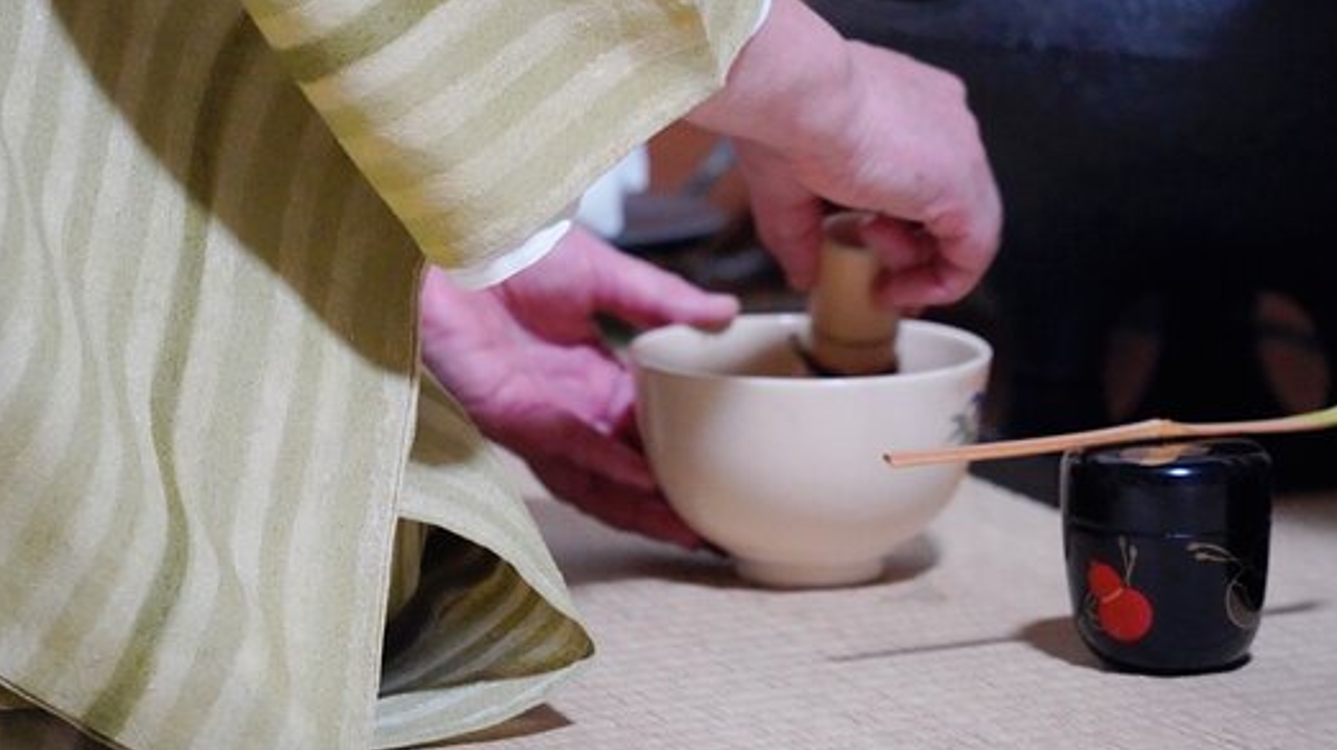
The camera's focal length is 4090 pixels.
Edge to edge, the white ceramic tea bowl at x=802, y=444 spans 0.4ft.
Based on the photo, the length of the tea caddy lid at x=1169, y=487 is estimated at 0.2ft.
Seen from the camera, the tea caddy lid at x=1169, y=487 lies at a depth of 4.5ft.
